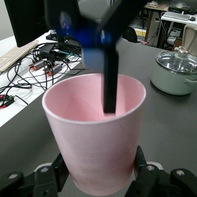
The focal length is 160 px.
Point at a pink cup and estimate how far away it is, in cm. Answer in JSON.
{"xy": [97, 139], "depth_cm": 8.1}
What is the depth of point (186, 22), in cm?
190.9
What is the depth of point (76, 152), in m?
0.090
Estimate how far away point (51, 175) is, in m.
0.109
